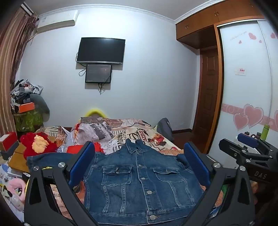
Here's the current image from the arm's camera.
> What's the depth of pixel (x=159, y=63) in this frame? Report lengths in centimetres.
~177.1 centimetres.
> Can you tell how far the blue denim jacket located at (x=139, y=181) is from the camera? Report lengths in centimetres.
~33.4 centimetres.
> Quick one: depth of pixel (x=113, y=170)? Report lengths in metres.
~0.395 metres.
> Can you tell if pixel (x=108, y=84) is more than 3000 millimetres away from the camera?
No.
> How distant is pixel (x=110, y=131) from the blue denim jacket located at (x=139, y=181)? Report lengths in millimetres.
~622 millimetres.
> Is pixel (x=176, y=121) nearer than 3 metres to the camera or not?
Yes.
